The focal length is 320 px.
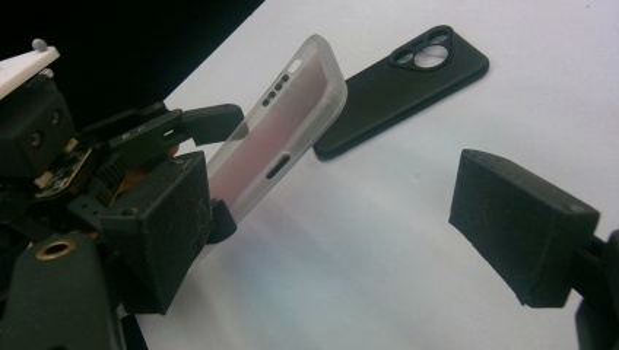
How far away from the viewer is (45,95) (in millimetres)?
169

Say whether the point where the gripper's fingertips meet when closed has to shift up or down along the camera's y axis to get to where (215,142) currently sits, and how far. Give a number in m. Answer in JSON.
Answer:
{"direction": "up", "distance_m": 0.029}

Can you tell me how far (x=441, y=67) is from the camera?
274 millimetres

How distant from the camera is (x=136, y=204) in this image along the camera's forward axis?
2.73 inches

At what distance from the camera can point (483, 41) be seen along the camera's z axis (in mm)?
283

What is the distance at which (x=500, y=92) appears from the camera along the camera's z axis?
9.81 inches

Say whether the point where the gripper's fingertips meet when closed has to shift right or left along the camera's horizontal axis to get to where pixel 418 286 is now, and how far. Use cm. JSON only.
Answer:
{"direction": "right", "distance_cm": 6.1}

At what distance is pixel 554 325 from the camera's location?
16.4cm

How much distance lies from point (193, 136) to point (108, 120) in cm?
5.8

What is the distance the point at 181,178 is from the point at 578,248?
0.291 feet

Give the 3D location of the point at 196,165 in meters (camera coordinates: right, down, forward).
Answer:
(-0.032, -0.003, 0.089)

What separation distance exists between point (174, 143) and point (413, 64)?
0.215 metres

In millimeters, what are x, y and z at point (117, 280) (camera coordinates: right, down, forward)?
(-42, 23, 69)

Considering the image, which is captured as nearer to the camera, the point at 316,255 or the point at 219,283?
the point at 316,255

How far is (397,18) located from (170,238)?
0.361m

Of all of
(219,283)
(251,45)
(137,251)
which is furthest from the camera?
(251,45)

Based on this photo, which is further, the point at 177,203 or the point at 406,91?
the point at 406,91

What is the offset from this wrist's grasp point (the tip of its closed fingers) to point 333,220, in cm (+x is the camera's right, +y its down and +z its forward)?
(1.1, 3.0, 14.1)

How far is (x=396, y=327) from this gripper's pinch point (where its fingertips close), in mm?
129

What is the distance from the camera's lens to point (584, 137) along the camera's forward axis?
20.5 cm

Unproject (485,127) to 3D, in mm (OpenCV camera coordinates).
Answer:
(134, -36, 239)

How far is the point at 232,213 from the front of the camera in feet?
0.506

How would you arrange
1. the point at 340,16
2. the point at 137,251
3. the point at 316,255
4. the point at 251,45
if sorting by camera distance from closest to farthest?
1. the point at 137,251
2. the point at 316,255
3. the point at 340,16
4. the point at 251,45

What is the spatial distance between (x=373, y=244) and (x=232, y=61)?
354 millimetres

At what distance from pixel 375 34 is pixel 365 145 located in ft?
0.503

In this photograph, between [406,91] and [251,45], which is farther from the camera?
[251,45]

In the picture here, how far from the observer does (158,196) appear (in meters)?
0.072
